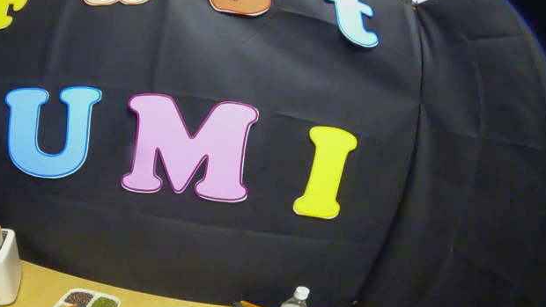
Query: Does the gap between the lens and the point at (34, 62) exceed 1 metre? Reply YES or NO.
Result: NO.
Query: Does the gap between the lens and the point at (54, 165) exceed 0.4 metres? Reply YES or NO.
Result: YES.
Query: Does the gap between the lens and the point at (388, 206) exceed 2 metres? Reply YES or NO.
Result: NO.
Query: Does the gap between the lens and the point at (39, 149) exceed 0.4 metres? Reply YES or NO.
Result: YES.
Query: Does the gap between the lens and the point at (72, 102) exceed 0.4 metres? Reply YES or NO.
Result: YES.
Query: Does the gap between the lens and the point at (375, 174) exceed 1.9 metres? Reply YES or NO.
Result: NO.
